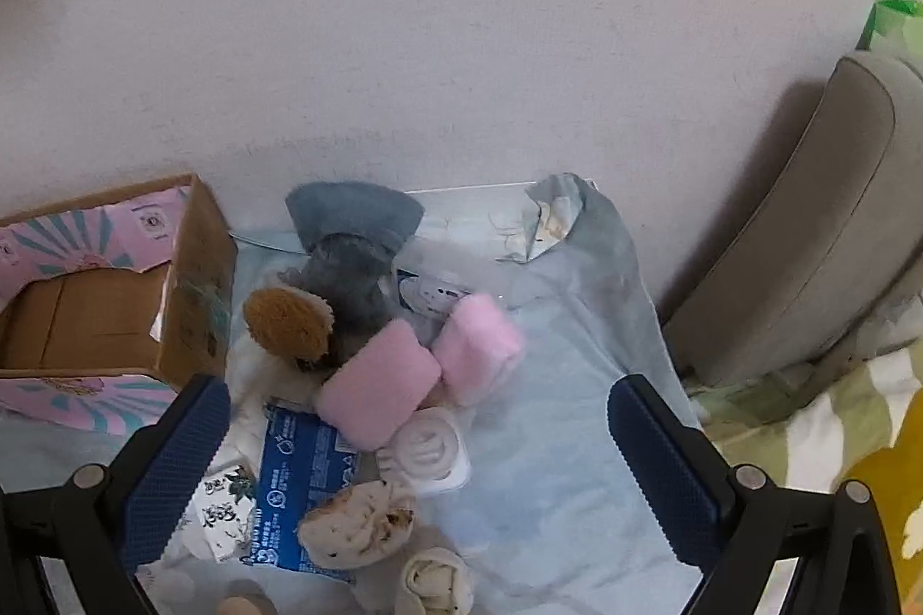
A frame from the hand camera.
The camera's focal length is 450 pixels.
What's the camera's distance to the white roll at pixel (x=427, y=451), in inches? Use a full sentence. In this image, the depth of the white roll at pixel (x=427, y=451) is roughly 10.4 in.
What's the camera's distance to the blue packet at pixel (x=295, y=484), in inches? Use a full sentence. In this image, the depth of the blue packet at pixel (x=295, y=484) is roughly 9.5 in.
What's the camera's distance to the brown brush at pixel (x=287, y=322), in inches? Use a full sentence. In this image, the depth of the brown brush at pixel (x=287, y=322) is roughly 10.5 in.
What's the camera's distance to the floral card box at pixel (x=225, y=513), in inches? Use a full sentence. In this image, the depth of the floral card box at pixel (x=225, y=513) is roughly 9.6 in.
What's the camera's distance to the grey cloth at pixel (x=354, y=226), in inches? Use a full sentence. In this image, the depth of the grey cloth at pixel (x=354, y=226) is roughly 12.7 in.
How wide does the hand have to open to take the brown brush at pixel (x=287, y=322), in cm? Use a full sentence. The breadth of the brown brush at pixel (x=287, y=322) is about 5.8 cm.
